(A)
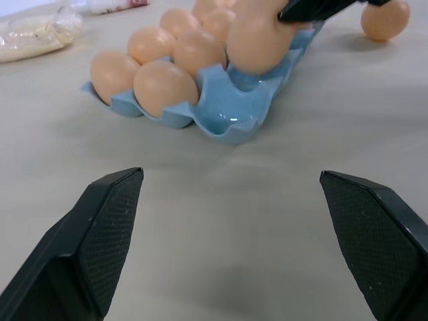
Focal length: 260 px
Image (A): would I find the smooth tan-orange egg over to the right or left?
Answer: left
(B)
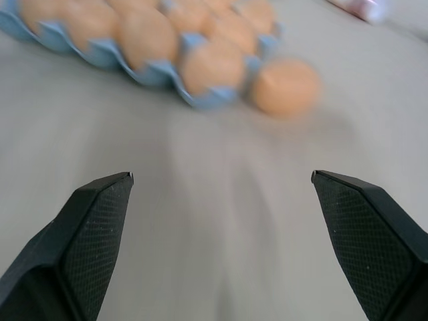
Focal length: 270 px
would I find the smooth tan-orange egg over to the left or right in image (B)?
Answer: right
